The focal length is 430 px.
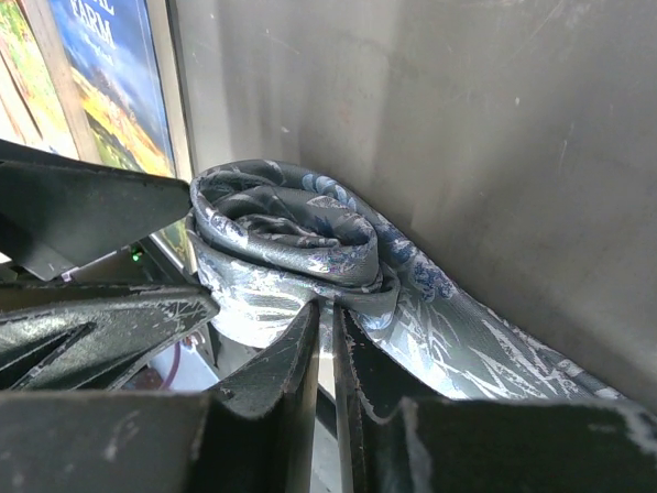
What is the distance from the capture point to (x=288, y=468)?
0.060 meters

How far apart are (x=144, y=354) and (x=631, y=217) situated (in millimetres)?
138

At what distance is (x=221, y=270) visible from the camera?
0.138m

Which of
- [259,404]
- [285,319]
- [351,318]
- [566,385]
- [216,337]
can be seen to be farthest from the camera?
[216,337]

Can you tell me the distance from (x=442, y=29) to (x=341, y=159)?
2.13 inches

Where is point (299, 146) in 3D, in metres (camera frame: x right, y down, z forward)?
(-0.010, -0.036, 0.156)

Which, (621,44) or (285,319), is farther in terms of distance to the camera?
(285,319)

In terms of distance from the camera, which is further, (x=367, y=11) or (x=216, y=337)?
(x=216, y=337)

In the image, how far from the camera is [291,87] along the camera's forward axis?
14.5 centimetres

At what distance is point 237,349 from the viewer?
32.8 cm

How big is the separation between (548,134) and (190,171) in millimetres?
195

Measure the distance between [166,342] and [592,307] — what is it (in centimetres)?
12.2

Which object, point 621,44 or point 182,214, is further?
point 182,214

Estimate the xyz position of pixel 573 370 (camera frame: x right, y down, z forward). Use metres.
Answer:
(0.060, 0.030, 0.103)

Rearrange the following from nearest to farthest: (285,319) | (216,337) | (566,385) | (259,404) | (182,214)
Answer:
(259,404), (566,385), (285,319), (182,214), (216,337)

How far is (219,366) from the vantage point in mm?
379

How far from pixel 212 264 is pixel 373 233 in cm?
5.2

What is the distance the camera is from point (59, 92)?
12.17 inches

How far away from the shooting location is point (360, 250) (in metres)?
0.129

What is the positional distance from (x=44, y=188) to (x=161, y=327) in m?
0.070

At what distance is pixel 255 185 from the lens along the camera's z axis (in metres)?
0.151

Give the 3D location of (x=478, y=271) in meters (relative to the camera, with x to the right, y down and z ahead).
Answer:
(0.042, 0.007, 0.119)

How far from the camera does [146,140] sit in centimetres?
24.7
